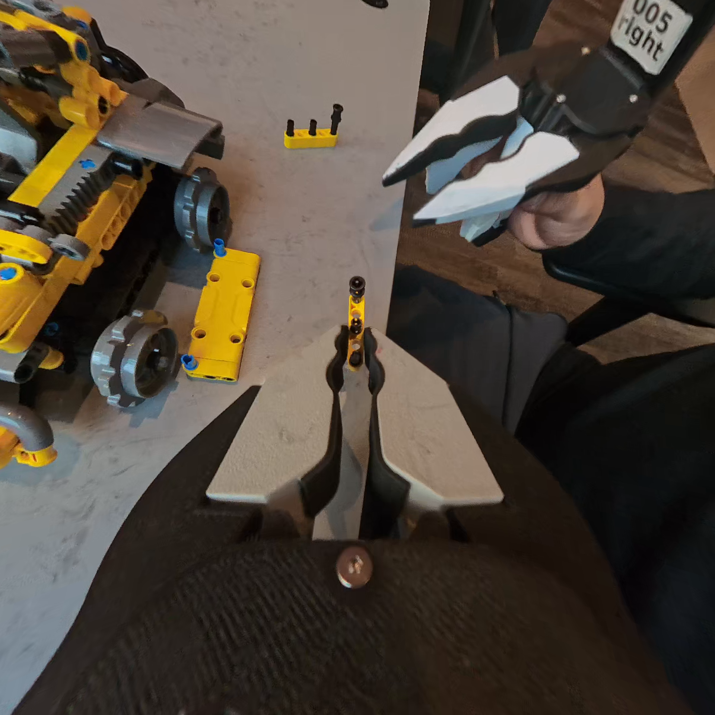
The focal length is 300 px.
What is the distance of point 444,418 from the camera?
0.084 m

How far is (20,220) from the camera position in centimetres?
8.7

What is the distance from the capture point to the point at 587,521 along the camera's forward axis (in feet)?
0.636

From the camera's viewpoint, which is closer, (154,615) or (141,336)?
(154,615)

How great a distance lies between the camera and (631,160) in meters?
1.824

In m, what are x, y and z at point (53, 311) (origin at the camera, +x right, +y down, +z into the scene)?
(-0.111, -0.017, 0.109)

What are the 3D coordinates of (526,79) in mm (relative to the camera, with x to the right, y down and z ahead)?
(103, -169, 183)

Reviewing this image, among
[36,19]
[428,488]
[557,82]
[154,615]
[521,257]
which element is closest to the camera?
[154,615]

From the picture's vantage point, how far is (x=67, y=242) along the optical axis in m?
0.086

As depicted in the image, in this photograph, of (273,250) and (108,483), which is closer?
(108,483)

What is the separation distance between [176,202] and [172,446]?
0.110 meters

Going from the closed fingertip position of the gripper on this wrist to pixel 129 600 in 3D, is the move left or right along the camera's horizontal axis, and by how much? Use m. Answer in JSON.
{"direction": "left", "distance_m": 0.037}

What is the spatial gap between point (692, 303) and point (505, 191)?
1.033ft

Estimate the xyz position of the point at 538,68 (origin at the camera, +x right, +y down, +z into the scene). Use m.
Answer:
(0.110, -0.176, 0.182)

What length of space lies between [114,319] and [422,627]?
0.145m

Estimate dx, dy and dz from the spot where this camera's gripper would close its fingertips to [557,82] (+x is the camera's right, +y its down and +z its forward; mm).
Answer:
(120, -149, 27)

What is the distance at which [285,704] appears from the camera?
3.7 cm

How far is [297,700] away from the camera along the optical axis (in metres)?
0.038

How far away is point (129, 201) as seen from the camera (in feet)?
0.417

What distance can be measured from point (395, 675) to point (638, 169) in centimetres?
271.9

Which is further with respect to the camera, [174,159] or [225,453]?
[174,159]

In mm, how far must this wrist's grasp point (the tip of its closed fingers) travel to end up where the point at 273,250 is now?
76

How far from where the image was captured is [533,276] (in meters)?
1.250

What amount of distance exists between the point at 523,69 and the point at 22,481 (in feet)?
1.080

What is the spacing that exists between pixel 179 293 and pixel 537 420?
0.285 meters

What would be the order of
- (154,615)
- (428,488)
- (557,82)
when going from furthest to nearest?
1. (557,82)
2. (428,488)
3. (154,615)

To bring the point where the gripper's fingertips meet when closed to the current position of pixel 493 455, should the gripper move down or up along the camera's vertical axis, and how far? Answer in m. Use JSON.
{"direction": "down", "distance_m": 0.039}
